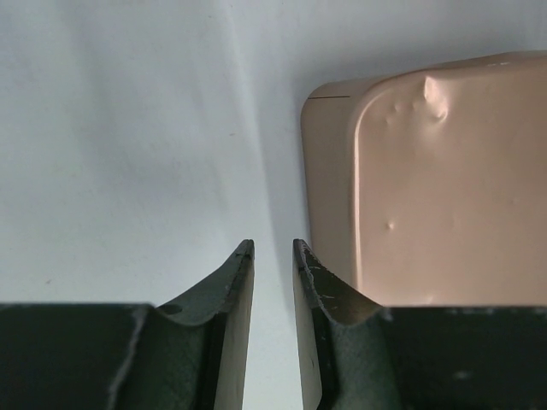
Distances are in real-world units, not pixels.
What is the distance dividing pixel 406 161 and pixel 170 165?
0.121m

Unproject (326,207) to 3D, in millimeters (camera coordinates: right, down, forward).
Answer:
(28, 0, 183)

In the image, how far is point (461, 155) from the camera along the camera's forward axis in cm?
15.6

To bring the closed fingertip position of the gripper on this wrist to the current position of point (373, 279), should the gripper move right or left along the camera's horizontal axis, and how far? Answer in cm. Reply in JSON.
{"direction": "right", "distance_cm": 5.0}

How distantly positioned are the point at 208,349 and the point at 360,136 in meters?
0.113

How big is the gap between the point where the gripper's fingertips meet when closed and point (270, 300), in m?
0.087

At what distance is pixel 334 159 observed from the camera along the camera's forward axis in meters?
0.162

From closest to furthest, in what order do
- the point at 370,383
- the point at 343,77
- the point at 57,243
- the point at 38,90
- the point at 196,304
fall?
1. the point at 370,383
2. the point at 196,304
3. the point at 38,90
4. the point at 57,243
5. the point at 343,77

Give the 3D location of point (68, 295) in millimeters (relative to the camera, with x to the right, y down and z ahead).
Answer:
(-115, 49, 184)

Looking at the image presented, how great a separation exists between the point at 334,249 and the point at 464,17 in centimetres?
16.9

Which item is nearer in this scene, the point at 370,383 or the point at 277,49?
the point at 370,383

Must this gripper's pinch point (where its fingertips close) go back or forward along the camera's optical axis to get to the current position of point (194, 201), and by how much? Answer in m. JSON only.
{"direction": "forward", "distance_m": 0.041}

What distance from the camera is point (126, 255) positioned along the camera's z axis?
18.8 centimetres

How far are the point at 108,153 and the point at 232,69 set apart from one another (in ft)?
0.255

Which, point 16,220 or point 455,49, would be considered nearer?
point 16,220

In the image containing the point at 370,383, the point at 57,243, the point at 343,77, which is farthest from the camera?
the point at 343,77

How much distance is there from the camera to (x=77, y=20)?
0.496 feet

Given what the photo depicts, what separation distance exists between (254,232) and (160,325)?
16.6 cm

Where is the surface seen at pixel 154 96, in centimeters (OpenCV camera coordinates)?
(-6.2, -5.7, 16.9)

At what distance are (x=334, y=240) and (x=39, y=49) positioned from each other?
0.168 m

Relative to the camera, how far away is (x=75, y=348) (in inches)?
1.24

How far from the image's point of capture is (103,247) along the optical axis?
18.3cm

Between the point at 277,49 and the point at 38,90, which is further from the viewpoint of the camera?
the point at 277,49

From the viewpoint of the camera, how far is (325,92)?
0.180 metres

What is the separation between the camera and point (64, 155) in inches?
6.49

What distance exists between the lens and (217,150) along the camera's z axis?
7.32 inches

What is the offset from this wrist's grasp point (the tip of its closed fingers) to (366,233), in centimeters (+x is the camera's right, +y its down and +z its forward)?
(4.4, -0.5, 0.9)
